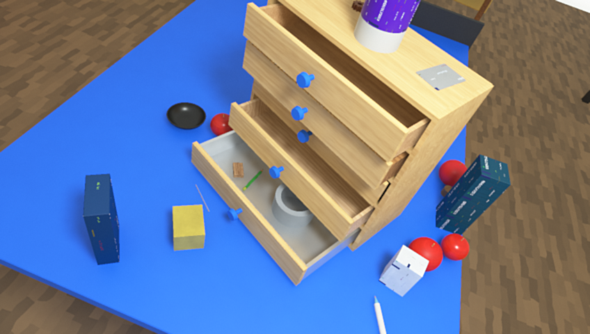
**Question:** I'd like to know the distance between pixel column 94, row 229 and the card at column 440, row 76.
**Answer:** around 65.6cm

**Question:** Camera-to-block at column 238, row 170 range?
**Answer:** around 97.3cm

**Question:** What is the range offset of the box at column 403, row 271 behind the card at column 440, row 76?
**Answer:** around 11.6cm

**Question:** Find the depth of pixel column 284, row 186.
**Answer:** around 92.7cm

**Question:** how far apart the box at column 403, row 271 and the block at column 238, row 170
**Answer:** around 44.4cm

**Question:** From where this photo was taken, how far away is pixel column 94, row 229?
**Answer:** around 68.3cm

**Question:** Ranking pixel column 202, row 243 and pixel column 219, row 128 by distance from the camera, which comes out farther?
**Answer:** pixel column 219, row 128

